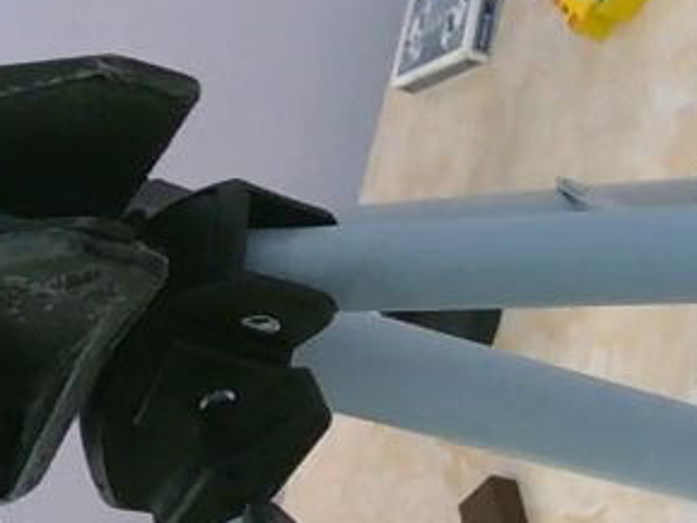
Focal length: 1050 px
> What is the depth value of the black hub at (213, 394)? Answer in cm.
I'd say 15.2cm.
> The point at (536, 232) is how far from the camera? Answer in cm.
About 15.4cm from the camera.
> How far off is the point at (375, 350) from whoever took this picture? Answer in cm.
18.1cm or so.
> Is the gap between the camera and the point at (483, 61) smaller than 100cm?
yes
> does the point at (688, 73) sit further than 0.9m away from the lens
no
